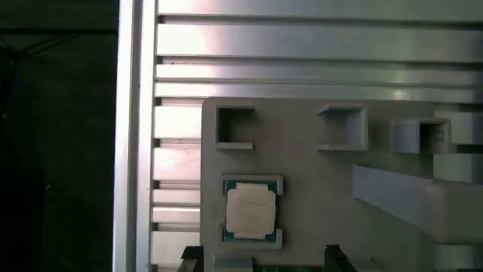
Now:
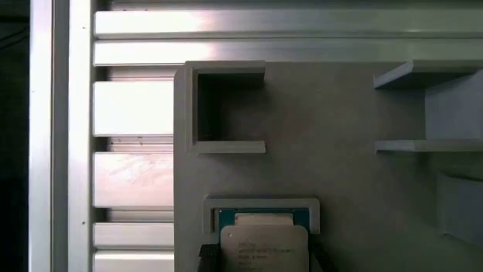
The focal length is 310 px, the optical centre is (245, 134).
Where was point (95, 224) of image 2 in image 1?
[154, 190]
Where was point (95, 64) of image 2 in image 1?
[155, 95]
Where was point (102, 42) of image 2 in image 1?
[159, 82]
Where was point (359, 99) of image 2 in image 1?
[308, 120]
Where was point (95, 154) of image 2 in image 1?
[154, 149]
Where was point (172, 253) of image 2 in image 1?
[198, 207]
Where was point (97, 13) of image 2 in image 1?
[157, 65]
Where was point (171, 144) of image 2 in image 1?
[199, 144]
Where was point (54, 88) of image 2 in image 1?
[131, 109]
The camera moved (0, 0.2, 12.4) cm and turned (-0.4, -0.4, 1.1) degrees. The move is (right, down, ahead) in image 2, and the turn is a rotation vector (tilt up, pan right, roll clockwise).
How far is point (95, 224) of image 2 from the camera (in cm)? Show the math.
Same point in image 1: (154, 190)
Lens distortion: small
Without the rotation = (154, 190) rotated by (0.4, 0.4, -1.1) degrees = (158, 189)
Shift in x = 158 - 95 = 63 px
Pixels from centre = 158 - 245 = -87 px
Depth = (focal length * move right - pixels from centre * move ahead) / shift = (310 * 0 - (-87) * 12.4) / 63 = (0 - (-1078.8)) / 63 = 1078.8 / 63 = 17.1 cm
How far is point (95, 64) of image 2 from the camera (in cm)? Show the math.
Same point in image 1: (155, 95)
Lens distortion: small
Without the rotation = (155, 95) rotated by (0.4, 0.4, -1.1) degrees = (157, 95)
Shift in x = 157 - 95 = 62 px
Pixels from centre = 157 - 245 = -88 px
Depth = (focal length * move right - pixels from centre * move ahead) / shift = (310 * 0 - (-88) * 12.4) / 62 = (0 - (-1091.2)) / 62 = 1091.2 / 62 = 17.6 cm
